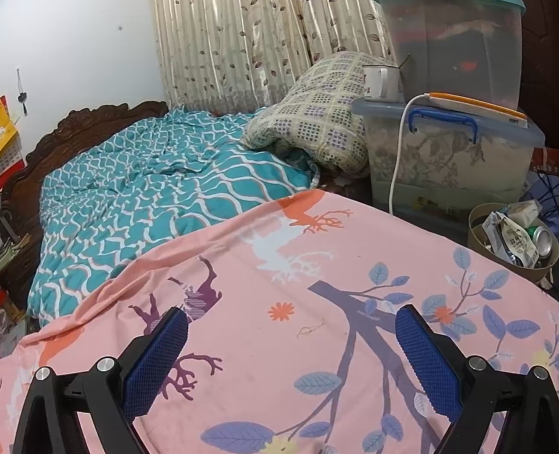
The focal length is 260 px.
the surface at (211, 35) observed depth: 1.4 m
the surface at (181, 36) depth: 1.6 m
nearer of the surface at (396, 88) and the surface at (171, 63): The surface at (396, 88)
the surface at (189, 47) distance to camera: 1.6 m
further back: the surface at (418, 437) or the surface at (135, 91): The surface at (135, 91)
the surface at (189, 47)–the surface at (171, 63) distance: 0.3 m
